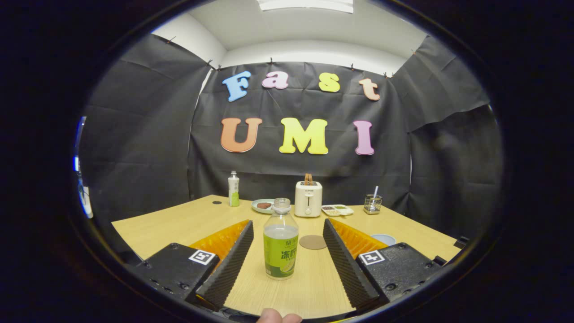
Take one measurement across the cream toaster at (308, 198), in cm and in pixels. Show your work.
Real span ≈ 11.6 cm
Edge pixels: (295, 198), (321, 198)
Span in the image = 321 − 295 = 26 px
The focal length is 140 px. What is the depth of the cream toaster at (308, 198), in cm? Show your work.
Depth = focal length × real span ÷ span in the image = 140 × 11.6 ÷ 26 = 62.5 cm
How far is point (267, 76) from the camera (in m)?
0.98
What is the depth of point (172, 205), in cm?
67.2
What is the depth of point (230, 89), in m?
0.96
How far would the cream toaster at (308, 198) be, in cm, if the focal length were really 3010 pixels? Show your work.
Depth = focal length × real span ÷ span in the image = 3010 × 11.6 ÷ 26 = 1342.9 cm
